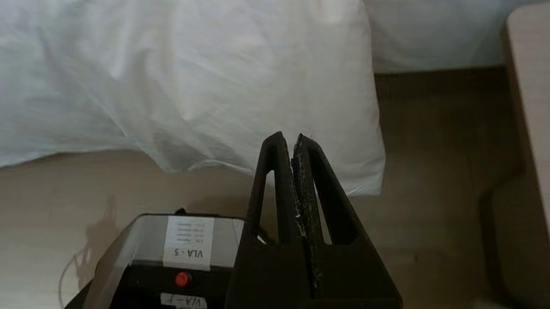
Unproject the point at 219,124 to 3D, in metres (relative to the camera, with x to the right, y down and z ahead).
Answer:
(-0.075, -0.041, 0.439)

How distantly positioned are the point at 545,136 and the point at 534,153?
2.0 centimetres

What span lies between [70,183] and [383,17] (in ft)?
3.401

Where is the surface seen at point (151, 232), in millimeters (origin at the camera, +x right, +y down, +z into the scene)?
(-261, 165, 684)

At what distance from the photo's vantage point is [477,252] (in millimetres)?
728

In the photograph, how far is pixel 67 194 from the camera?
103.6 centimetres

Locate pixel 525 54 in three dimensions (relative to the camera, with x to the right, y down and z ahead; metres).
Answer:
(0.253, -0.101, 0.336)

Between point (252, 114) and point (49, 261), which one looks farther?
point (49, 261)

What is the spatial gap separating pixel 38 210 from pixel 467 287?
125.2cm

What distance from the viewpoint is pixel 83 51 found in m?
0.428

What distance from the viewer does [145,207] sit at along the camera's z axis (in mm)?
965

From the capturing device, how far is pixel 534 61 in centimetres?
33.3

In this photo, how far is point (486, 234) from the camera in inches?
28.59

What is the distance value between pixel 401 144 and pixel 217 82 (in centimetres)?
55.4

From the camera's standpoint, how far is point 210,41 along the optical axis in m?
0.374

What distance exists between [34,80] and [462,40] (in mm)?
670

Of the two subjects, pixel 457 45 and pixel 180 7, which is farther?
pixel 457 45

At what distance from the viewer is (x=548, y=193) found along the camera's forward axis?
0.995ft

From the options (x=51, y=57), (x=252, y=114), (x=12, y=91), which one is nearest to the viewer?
(x=252, y=114)

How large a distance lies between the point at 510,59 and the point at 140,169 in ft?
3.026

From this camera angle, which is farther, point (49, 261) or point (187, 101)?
point (49, 261)

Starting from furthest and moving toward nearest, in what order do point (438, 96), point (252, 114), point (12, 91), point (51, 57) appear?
point (438, 96) > point (12, 91) > point (51, 57) > point (252, 114)

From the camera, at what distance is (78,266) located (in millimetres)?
1010
